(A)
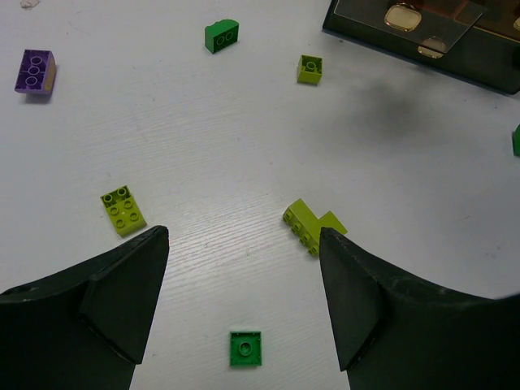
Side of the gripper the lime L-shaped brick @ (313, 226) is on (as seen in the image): right
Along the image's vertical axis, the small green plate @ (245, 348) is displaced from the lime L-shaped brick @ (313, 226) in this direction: down.
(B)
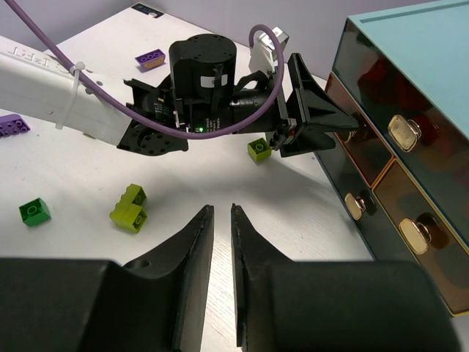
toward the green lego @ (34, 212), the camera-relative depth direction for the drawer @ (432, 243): farther
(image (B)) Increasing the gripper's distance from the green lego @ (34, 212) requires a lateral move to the right.
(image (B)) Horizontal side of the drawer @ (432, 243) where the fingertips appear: left
